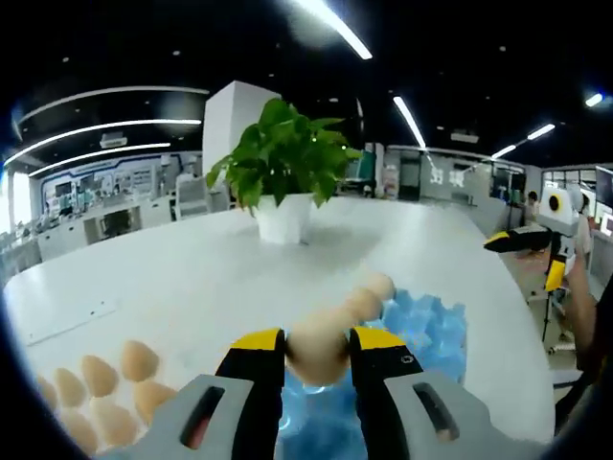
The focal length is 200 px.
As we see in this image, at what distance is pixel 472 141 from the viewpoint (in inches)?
151.13

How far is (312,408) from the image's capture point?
9.5 centimetres

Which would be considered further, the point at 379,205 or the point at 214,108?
the point at 214,108

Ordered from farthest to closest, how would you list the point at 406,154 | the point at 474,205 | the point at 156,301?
the point at 406,154, the point at 474,205, the point at 156,301

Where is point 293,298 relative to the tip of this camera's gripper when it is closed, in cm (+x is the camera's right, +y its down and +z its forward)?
(-2.6, 4.3, 16.1)

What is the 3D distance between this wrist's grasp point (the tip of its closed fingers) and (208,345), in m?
0.147

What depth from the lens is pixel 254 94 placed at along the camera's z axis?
8.886 feet

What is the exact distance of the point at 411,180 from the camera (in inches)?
210.28

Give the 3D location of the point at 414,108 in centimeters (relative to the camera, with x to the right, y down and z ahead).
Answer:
(217.1, -269.4, 337.9)

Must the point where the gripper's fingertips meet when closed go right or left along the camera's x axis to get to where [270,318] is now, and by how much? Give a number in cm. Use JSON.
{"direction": "left", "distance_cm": 5.2}

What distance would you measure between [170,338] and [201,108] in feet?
15.530

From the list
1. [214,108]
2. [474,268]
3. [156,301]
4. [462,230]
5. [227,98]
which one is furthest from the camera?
[214,108]

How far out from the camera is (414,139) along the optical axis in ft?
16.187

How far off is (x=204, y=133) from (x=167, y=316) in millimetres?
3967

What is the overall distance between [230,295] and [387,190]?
6.102 meters

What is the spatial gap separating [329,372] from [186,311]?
236mm

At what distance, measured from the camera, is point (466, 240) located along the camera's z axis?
55.8 cm

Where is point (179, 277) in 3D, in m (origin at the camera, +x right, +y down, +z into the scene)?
(-0.253, 0.082, 0.319)

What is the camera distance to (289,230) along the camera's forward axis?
509 mm

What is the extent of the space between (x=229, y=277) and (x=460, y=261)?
1.662ft

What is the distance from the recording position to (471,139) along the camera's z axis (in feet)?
12.534

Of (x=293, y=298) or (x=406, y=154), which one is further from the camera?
(x=406, y=154)

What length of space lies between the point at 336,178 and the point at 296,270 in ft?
0.729

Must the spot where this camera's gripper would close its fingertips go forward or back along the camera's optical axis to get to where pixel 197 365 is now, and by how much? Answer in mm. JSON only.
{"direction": "forward", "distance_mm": 25}

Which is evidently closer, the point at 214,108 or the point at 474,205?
the point at 214,108

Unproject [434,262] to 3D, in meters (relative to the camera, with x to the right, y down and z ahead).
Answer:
(0.273, 0.064, 0.399)

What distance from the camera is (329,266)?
1.279ft
